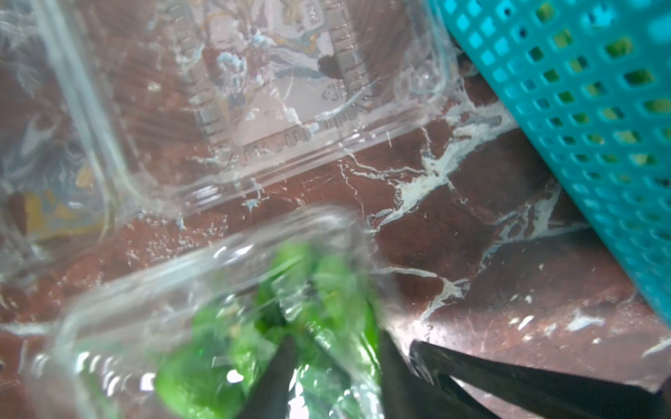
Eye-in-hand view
Q: teleop check: sideways distance from claw to the container @ [222, 95] in cm? A rough figure will do.
A: 7 cm left
Q: to get to the teal basket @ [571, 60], which way does the gripper go and how far on each axis
(in cm) A rough figure will do.
A: 9 cm right / 9 cm up / 4 cm forward
Q: I want to know how far the container @ [222, 95] is from the camera. (in cm) A rough figure will do.
A: 14 cm
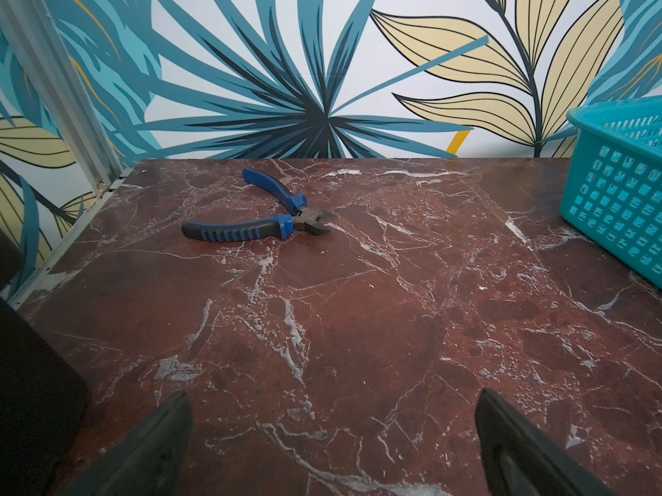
Q: teleop check: sideways distance from claw to the teal basket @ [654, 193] in cm? A rough figure will do.
A: 27 cm right
Q: I want to know how far the teal basket is from the camera. (in cm) A rough figure will do.
A: 24 cm
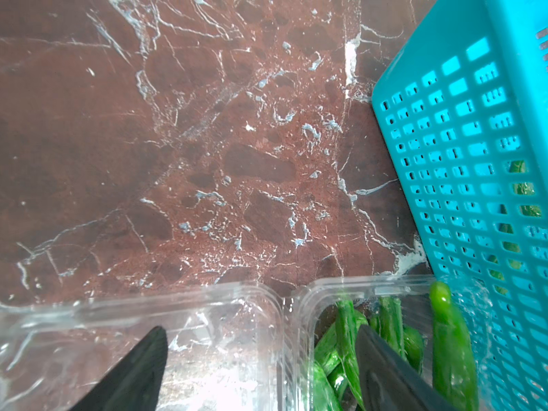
Q: teleop check: sideways distance from claw to the teal basket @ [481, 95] in cm? A rough figure will do.
A: 10 cm right
Q: I want to know how far the pepper @ [453, 364] is from the camera. (in cm) A rough figure will do.
A: 13 cm
